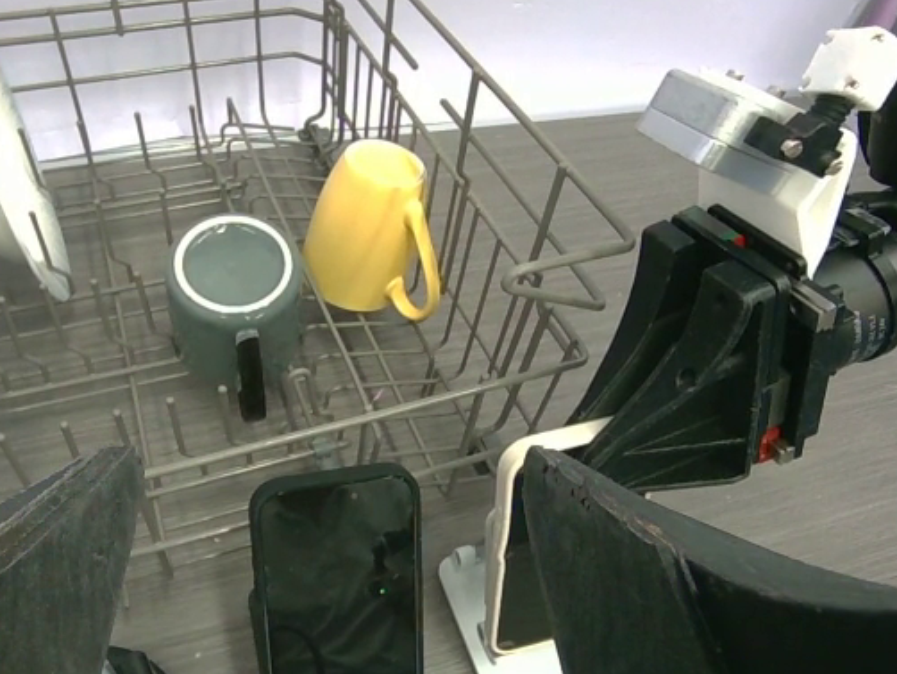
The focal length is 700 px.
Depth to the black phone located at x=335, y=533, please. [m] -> 0.301
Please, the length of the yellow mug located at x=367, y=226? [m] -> 0.119
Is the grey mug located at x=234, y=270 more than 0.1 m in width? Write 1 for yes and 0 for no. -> 0
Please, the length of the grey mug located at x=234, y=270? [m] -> 0.114
